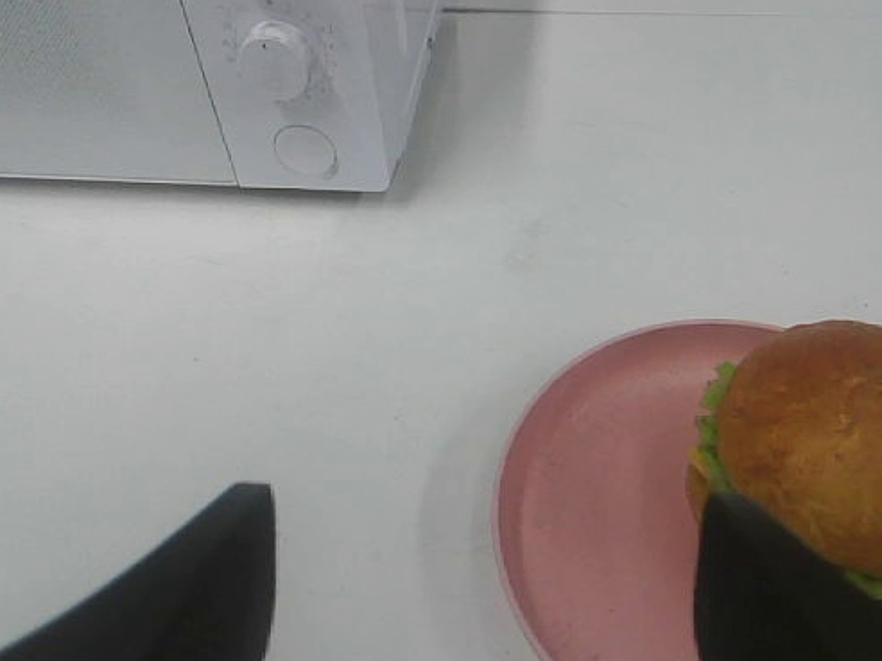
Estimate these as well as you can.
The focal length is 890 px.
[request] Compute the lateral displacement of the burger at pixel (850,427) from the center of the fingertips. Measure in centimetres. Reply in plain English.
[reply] Estimate: 12.4 centimetres right.
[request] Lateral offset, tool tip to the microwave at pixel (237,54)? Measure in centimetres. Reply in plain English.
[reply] From here, 12.7 centimetres left.
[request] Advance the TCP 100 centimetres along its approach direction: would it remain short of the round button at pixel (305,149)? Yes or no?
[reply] no
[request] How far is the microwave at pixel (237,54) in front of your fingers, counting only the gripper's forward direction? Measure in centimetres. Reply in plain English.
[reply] Roughly 39.3 centimetres ahead of the tips.
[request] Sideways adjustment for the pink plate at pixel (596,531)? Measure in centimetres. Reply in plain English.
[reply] Maybe 4.8 centimetres right.
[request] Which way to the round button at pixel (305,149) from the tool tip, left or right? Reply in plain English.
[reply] It's left for the round button at pixel (305,149).
